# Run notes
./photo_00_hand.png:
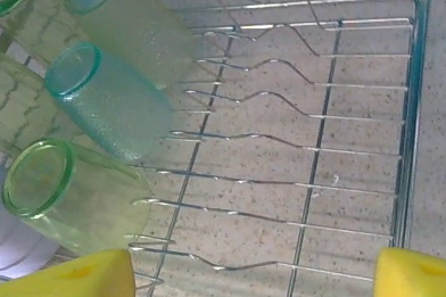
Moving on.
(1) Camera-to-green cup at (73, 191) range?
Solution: Approx. 31.5 cm
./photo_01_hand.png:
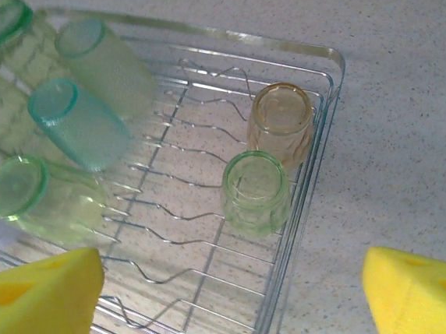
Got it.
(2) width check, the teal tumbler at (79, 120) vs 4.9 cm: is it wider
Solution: Yes
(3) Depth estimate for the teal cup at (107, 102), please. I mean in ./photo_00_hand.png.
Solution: Approx. 35.9 cm
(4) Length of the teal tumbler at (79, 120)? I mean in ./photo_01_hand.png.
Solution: Approx. 11.3 cm
